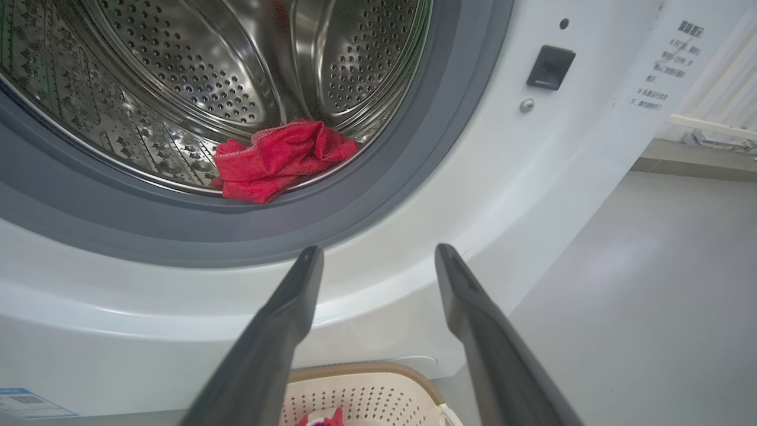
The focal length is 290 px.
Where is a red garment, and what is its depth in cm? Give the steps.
Location: (277, 158)
Opposite edges: (274, 127), (291, 184)
Size in the image = √((291 - 274)² + (184 - 127)²) = 59 px
Actual size ≈ 5.1 cm
Depth = focal length × actual size / size in the image = 290 × 5.1 / 59 = 25.1 cm
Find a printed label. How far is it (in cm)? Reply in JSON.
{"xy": [669, 65], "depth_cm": 14.8}
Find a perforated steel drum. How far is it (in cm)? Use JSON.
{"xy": [195, 76], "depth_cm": 43.7}
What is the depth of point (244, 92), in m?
0.46
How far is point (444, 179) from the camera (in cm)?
20.0
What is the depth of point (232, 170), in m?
0.22
